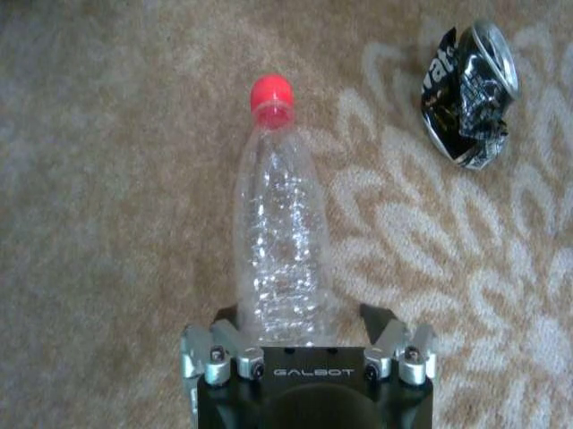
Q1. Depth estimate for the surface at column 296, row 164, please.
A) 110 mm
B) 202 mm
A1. B

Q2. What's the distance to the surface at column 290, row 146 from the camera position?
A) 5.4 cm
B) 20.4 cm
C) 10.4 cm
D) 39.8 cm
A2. B

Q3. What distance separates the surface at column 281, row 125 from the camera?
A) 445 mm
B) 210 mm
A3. B

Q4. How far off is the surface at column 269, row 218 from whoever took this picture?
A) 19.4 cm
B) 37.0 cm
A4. A

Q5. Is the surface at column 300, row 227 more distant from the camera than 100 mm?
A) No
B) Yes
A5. B

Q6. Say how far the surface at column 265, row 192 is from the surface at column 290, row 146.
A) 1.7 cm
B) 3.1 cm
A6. B

